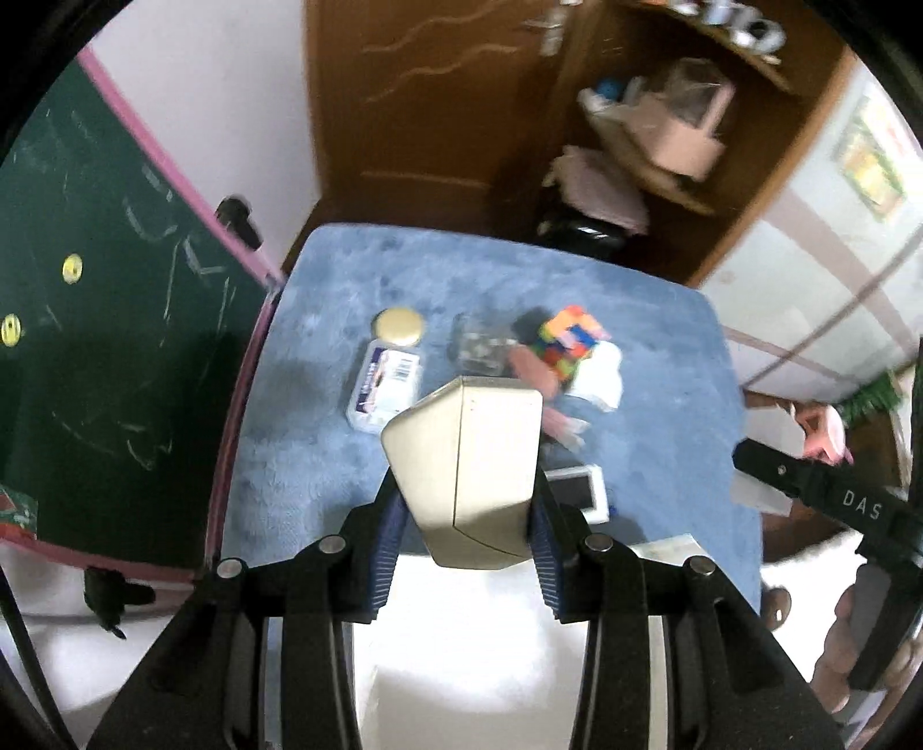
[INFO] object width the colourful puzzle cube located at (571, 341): 74 millimetres.
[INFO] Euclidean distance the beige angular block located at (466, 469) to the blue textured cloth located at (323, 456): 264 millimetres.
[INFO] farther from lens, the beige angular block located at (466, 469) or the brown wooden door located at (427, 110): The brown wooden door.
